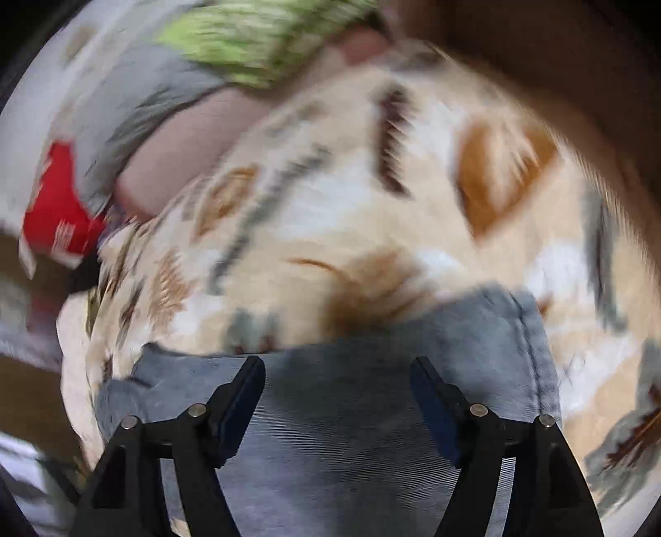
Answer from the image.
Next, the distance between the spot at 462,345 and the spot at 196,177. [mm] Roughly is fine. 614
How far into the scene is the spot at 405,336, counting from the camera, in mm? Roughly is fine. 157
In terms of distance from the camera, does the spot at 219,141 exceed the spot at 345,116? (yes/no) yes
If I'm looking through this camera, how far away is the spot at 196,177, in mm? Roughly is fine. 492
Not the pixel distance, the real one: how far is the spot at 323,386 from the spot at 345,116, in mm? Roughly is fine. 333
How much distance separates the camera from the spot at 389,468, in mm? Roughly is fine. 128
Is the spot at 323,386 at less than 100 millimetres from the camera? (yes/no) no
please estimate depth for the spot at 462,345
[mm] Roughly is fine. 137
